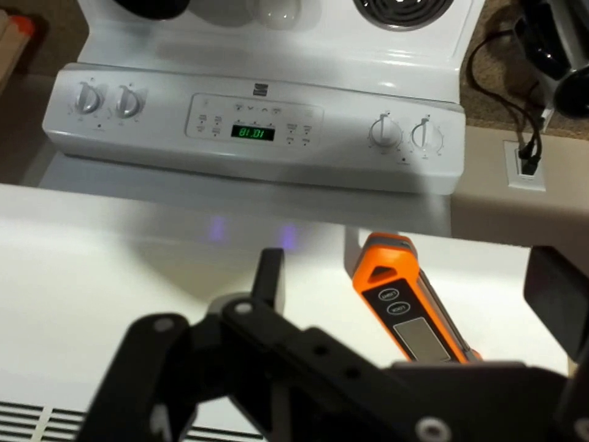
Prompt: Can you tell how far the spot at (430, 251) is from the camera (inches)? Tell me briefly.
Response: The range from the camera to the spot at (430, 251) is 11.0 in.

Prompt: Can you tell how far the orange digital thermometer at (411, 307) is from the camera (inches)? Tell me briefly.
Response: The range from the camera to the orange digital thermometer at (411, 307) is 10.1 in.

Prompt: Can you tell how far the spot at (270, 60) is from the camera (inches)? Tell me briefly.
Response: The range from the camera to the spot at (270, 60) is 34.7 in.

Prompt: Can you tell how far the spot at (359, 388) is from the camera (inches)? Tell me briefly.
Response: The range from the camera to the spot at (359, 388) is 3.1 in.

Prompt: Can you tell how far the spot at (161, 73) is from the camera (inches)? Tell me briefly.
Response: The range from the camera to the spot at (161, 73) is 33.3 in.

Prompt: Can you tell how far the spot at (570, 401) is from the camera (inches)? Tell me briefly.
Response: The range from the camera to the spot at (570, 401) is 2.9 in.

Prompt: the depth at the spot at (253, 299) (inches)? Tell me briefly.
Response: The spot at (253, 299) has a depth from the camera of 4.7 in.

